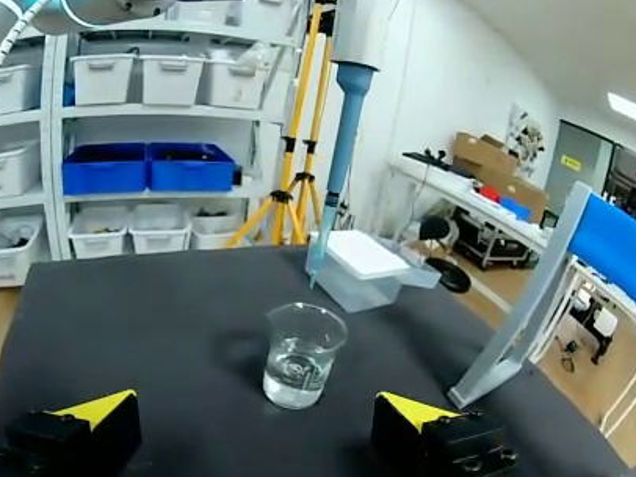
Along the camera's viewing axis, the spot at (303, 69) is 148 cm out.
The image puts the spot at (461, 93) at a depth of 297 cm.
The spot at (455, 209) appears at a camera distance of 327 cm.
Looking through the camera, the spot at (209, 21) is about 128 cm away.
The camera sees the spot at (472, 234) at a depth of 311 cm.
